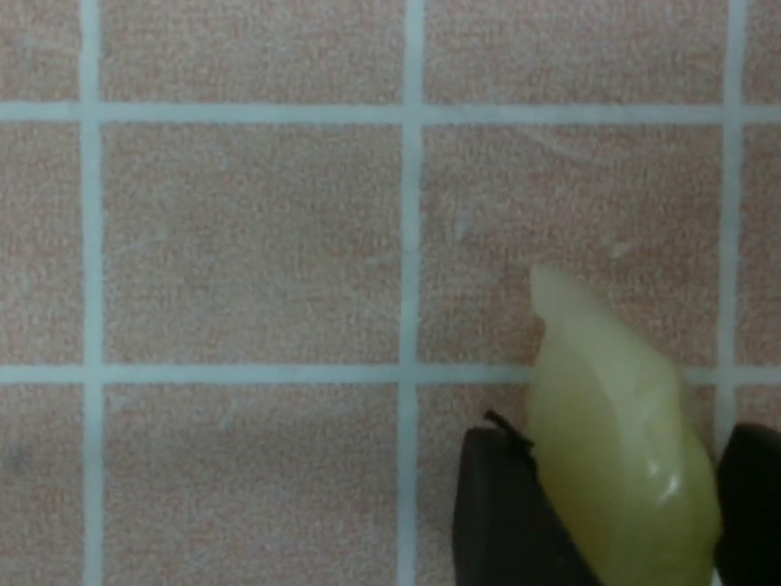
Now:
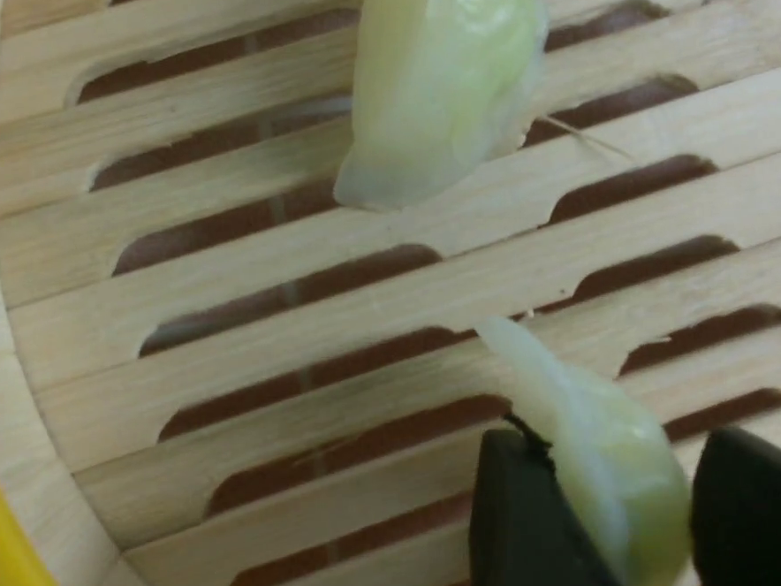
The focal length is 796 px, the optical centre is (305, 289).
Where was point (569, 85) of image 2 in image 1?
out of view
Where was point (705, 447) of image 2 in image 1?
on the gripper
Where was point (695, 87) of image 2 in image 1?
out of view
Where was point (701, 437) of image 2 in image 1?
on the gripper
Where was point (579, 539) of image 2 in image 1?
on the gripper
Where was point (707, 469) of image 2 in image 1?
on the gripper
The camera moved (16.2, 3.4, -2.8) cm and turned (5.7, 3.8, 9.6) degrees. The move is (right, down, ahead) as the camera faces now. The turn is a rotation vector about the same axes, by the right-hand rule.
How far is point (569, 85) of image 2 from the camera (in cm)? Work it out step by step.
Match in image 1: out of view, so can't triangulate
Depth ≈ 14.3 cm
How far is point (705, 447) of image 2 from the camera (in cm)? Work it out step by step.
Match in image 1: it moves with the camera, so can't triangulate
Depth ≈ 11.2 cm
